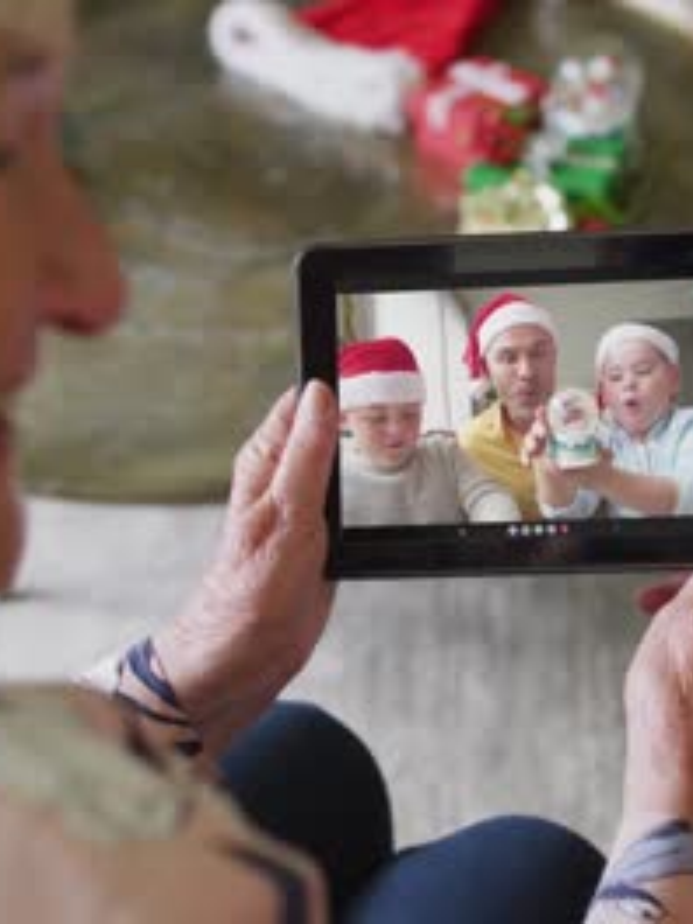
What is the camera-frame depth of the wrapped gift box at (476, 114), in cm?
164.7
